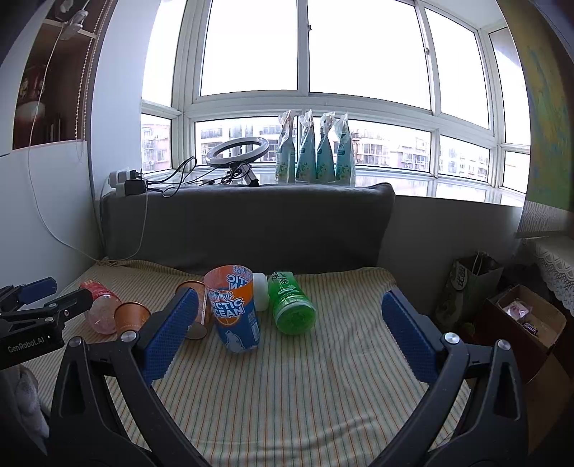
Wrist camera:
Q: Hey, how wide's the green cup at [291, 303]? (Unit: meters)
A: 0.060 meters
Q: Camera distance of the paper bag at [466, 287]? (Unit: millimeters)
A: 483 millimeters
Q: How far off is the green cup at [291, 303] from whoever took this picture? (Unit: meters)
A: 0.317 meters
